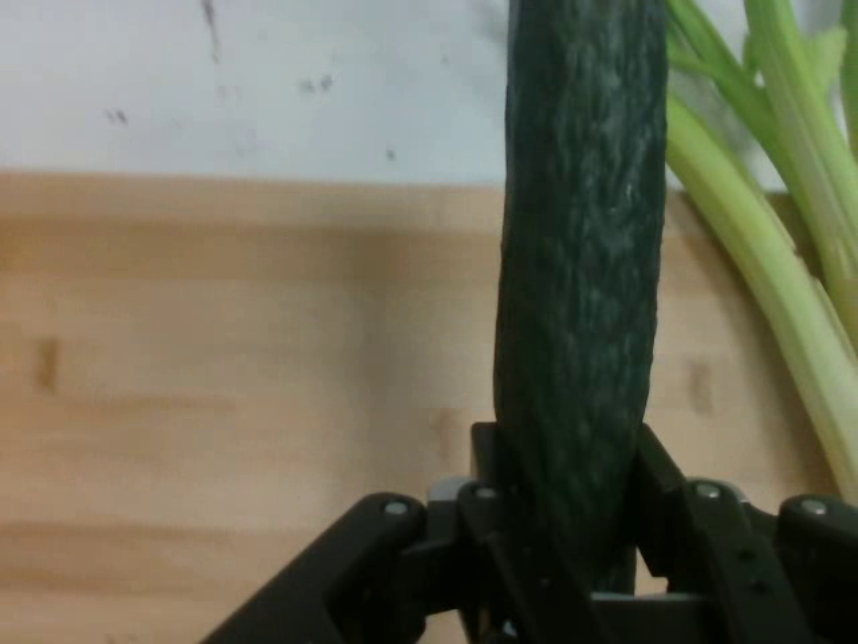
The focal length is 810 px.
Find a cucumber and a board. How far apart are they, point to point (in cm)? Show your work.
Cucumber: pixel (583, 297), depth ≈ 14.6 cm
Board: pixel (243, 404), depth ≈ 31.7 cm
Offset across the image ≈ 10.7 cm
Depth offset = 31.7 - 14.6 = 17.1 cm
Total distance = sqrt(offset across the image^2 + depth offset^2) = sqrt(10.7^2 + 17.1^2) = 20.2 cm
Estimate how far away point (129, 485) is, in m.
0.311
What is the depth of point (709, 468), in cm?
31.3
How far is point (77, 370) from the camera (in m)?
0.320
